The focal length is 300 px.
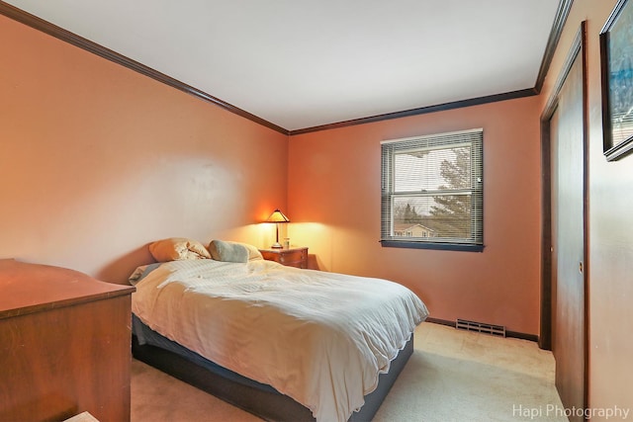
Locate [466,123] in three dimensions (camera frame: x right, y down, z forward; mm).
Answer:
(1689, -992, 3348)

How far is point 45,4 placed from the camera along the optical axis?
6.38ft

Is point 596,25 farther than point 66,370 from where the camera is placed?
Yes

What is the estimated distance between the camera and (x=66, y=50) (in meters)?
2.27

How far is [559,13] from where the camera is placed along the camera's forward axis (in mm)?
1922

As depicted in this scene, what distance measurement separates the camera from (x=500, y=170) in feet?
10.4

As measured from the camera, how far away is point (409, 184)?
370 cm

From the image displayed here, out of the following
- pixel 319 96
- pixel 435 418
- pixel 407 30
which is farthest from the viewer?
pixel 319 96

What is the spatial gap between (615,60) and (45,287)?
8.09 ft

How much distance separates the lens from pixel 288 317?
1.65 meters

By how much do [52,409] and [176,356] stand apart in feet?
3.75

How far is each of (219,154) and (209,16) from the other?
1.68m

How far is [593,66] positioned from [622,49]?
380 mm

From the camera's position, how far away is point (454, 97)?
327 centimetres

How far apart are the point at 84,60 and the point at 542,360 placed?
4526mm

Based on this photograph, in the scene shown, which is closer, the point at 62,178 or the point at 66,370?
the point at 66,370

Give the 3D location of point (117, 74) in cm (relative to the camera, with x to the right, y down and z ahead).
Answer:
(-172, -118, 257)

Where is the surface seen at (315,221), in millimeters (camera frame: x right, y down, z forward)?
(-22, 159, 4344)

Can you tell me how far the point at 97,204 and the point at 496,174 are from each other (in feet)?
12.5

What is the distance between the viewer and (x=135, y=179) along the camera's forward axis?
2.70 m

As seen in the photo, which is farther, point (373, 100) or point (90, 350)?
point (373, 100)

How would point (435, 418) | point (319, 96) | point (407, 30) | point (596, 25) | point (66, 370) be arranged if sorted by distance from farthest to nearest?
point (319, 96), point (407, 30), point (435, 418), point (596, 25), point (66, 370)

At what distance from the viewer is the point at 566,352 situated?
1835 millimetres
